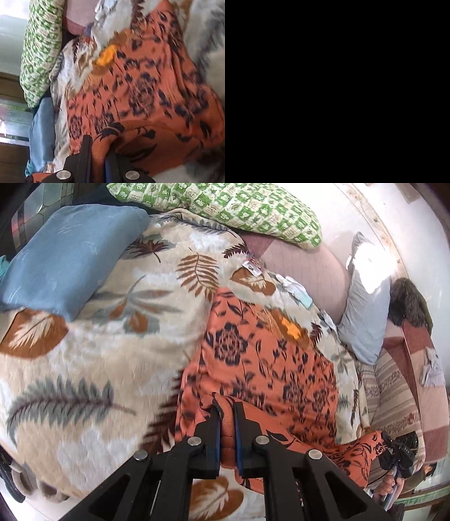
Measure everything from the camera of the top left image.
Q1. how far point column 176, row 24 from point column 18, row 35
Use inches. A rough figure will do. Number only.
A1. 46

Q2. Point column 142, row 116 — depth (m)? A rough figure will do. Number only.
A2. 0.31

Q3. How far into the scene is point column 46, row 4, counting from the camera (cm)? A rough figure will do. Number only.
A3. 56

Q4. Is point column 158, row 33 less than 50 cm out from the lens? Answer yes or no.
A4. Yes

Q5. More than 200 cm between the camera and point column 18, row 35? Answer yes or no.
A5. No

